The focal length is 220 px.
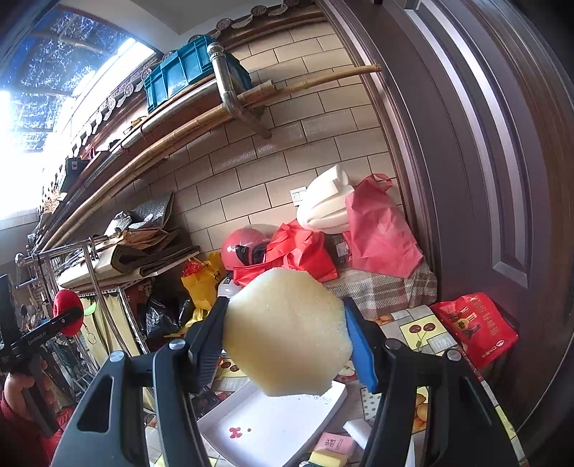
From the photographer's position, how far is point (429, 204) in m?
0.687

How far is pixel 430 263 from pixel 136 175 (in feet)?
4.607

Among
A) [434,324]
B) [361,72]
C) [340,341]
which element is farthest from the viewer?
[361,72]

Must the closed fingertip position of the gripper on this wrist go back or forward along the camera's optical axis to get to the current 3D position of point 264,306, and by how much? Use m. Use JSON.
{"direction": "back", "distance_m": 0.029}

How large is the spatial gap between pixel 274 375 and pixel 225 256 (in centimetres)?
98.5

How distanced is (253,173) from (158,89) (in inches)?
26.39

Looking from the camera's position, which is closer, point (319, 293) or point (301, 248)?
point (319, 293)

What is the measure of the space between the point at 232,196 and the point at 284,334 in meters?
1.170

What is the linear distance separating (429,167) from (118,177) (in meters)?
1.347

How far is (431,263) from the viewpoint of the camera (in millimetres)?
750

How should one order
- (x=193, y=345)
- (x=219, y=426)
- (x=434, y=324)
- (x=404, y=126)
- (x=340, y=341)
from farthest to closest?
(x=404, y=126) > (x=434, y=324) > (x=219, y=426) > (x=340, y=341) > (x=193, y=345)

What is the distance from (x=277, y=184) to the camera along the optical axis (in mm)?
1126

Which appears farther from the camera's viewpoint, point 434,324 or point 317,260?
point 317,260

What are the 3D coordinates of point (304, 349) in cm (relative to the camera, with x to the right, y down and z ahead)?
(0.9, 4.6, 8.8)

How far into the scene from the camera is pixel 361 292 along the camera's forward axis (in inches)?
30.85

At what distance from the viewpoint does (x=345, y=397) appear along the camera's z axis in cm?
41.6

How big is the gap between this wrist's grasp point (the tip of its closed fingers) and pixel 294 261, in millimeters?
695

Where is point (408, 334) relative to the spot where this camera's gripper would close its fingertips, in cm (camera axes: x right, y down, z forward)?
(37.2, 23.7, 41.9)

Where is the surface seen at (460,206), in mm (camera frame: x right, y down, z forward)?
(642, -134, 612)

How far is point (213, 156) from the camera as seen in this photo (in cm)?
115.9

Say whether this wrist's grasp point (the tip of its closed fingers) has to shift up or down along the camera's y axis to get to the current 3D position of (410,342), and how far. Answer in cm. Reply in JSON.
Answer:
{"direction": "down", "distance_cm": 24.8}

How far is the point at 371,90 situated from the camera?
759mm

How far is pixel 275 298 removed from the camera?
104 millimetres

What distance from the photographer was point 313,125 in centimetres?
102.5

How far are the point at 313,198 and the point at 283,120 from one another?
0.524 metres

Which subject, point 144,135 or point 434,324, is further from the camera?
point 144,135

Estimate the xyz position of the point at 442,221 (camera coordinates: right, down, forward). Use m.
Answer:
(0.565, -0.079, 0.644)
